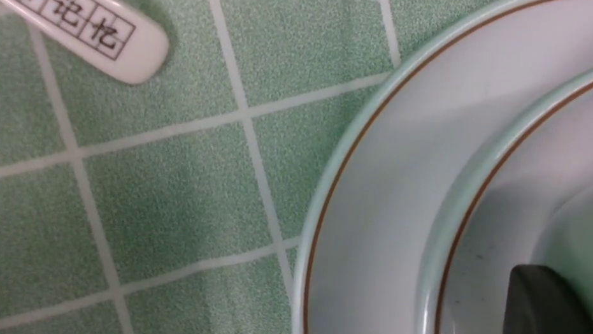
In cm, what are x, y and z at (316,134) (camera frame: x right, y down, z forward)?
(0.6, -0.9, 16.5)

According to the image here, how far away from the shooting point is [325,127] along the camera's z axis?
0.544 feet

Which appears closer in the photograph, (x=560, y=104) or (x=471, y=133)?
(x=560, y=104)

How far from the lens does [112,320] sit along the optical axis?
16.4 cm

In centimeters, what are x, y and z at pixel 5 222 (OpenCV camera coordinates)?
(-7.5, 1.4, 15.6)

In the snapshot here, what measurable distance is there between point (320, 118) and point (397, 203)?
0.033 metres

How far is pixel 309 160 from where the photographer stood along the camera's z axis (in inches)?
6.54

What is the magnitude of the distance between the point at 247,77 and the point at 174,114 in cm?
2.2

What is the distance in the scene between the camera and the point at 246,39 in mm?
158

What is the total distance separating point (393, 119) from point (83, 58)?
8.1 centimetres

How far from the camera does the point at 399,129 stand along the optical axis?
0.498ft

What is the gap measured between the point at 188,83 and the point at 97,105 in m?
0.024

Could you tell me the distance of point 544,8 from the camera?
0.154 m

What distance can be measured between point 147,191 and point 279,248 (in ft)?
0.132

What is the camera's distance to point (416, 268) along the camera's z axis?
0.528 feet

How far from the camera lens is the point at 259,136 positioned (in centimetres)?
16.2

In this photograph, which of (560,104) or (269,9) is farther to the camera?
(269,9)

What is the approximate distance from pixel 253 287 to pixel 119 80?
2.68 inches

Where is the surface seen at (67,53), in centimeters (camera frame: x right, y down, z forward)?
(-5.8, -2.9, 15.2)

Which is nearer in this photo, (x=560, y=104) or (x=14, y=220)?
(x=560, y=104)

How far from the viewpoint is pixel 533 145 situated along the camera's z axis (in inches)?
5.54
